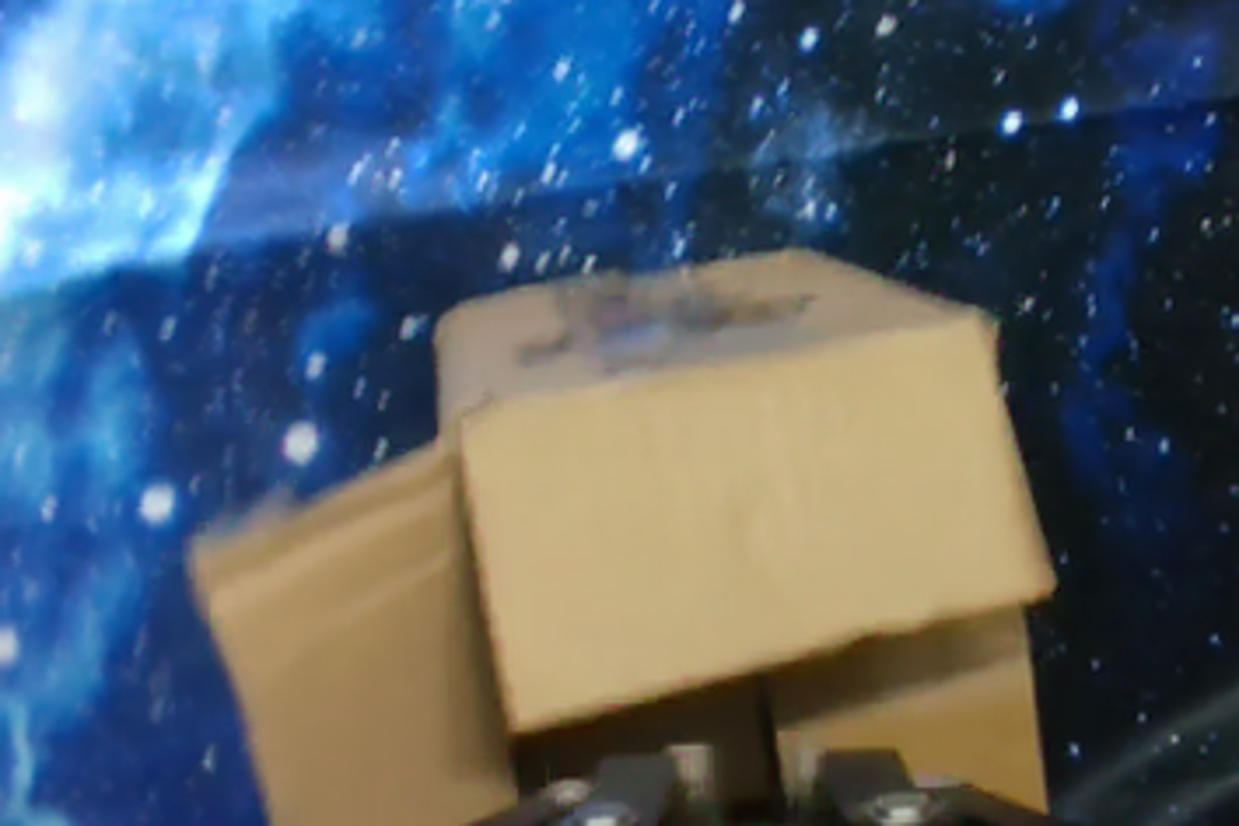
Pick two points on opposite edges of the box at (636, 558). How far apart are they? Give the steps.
Actual size ≈ 15.5 cm
Endpoints: (200, 606), (1035, 516)
Size in the image = √((1035 − 200)² + (606 − 516)²) = 840 px
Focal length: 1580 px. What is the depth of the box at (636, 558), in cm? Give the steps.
Depth = focal length × actual size / size in the image = 1580 × 15.5 / 840 = 29.2 cm
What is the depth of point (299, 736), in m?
0.274
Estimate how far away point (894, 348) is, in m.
0.314
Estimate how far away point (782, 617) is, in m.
0.306
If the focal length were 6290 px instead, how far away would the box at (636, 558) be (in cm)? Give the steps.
Depth = focal length × actual size / size in the image = 6290 × 15.5 / 840 = 116.1 cm
